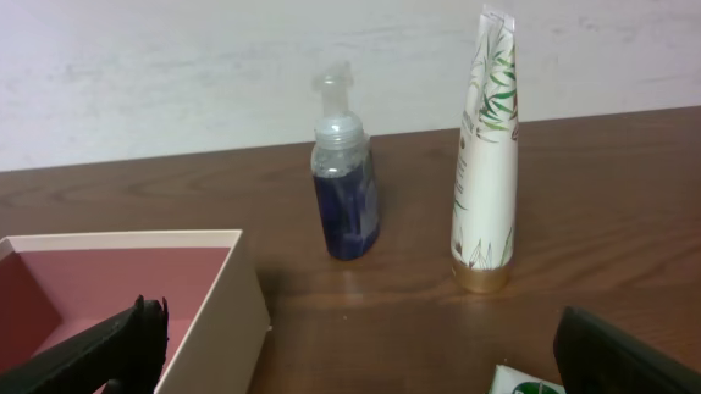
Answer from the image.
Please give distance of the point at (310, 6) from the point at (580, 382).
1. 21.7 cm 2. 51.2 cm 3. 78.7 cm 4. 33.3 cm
2
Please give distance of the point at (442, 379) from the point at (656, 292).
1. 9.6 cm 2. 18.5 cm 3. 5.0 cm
2
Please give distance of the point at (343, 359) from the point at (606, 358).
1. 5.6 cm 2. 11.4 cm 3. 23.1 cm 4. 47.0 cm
3
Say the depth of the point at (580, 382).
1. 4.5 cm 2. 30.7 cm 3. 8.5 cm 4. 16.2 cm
3
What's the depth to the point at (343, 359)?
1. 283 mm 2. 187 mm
1
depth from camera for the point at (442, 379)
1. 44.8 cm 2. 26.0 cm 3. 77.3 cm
2
